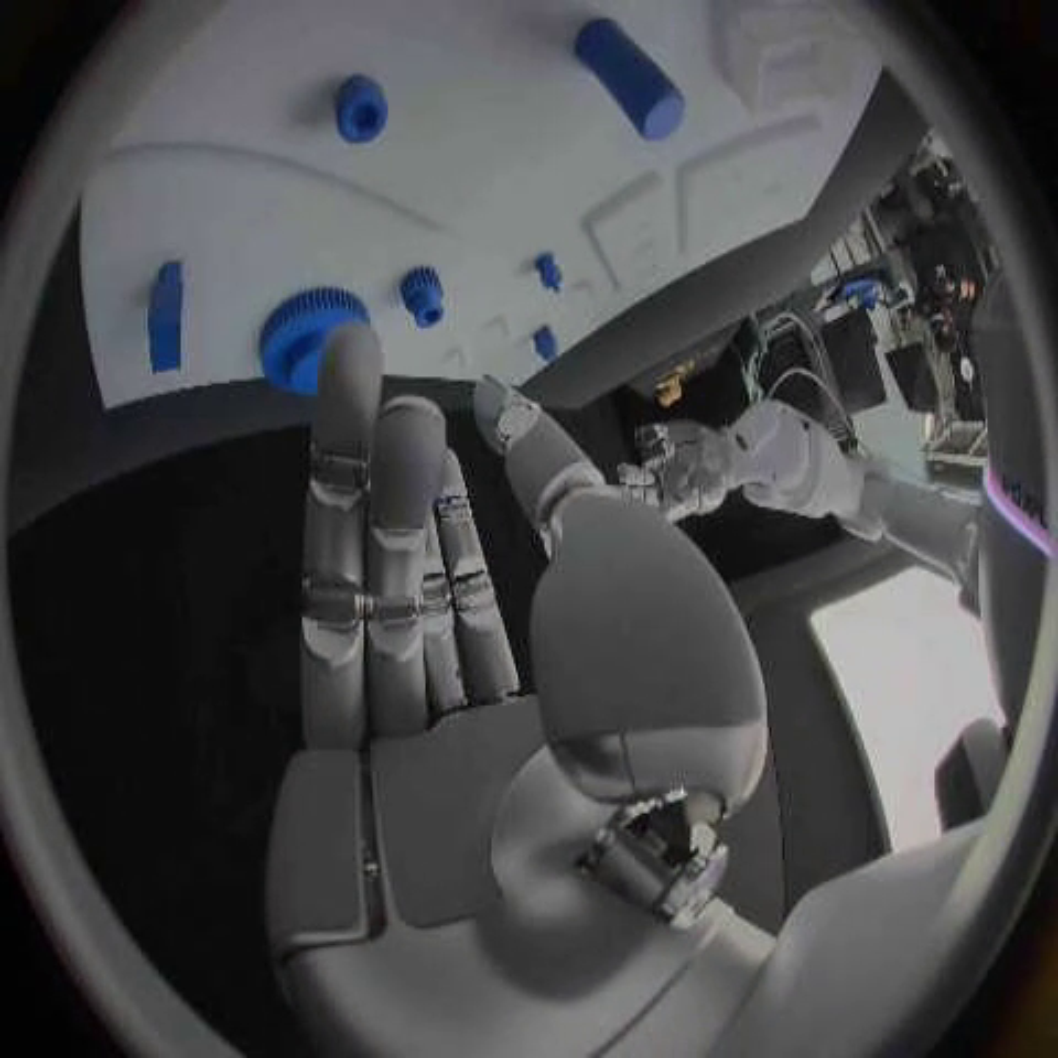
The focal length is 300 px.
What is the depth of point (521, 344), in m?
0.27
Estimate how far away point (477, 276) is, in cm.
15.5
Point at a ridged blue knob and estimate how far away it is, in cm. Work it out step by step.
Pixel: (419, 292)
Endpoints: (422, 267), (422, 327)
Size in the image = 327 - 267 = 60 px
Physical size ≈ 2.7 cm
Distance = focal length * physical size / size in the image = 300 * 2.7 / 60 = 13.5 cm
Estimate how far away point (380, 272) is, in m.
0.12
